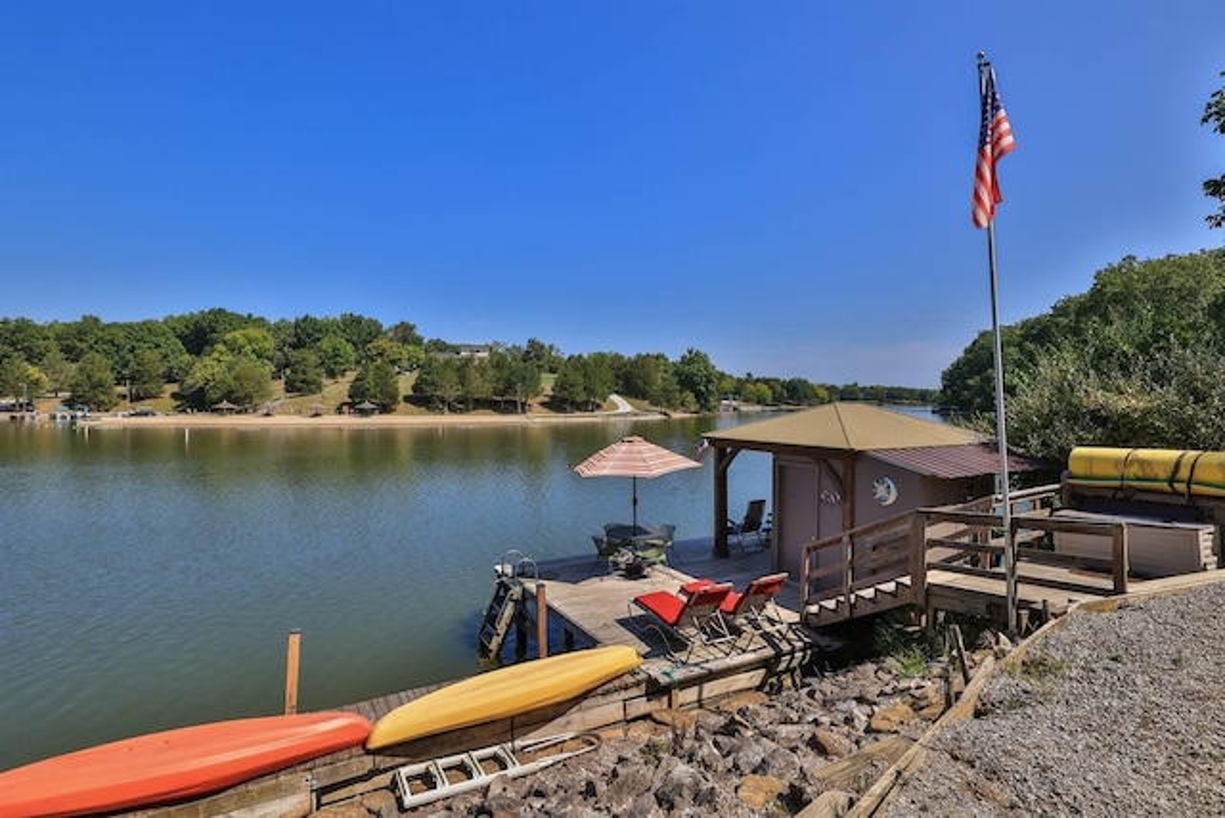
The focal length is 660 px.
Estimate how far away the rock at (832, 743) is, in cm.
553.5
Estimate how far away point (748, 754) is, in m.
5.547
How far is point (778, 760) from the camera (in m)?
5.266
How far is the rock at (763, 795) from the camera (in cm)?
483.2
